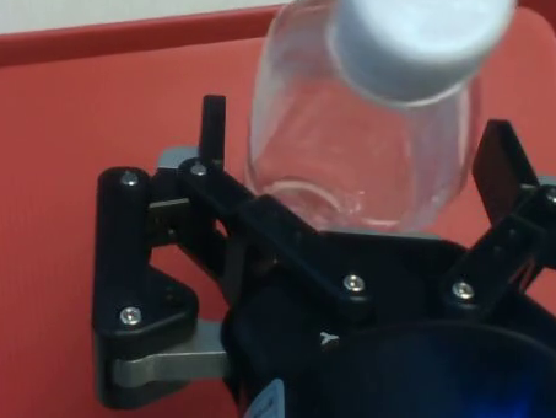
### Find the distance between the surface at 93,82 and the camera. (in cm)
36.3 cm or so.

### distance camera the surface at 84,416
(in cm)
About 33.5 cm from the camera.

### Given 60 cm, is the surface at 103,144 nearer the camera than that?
yes

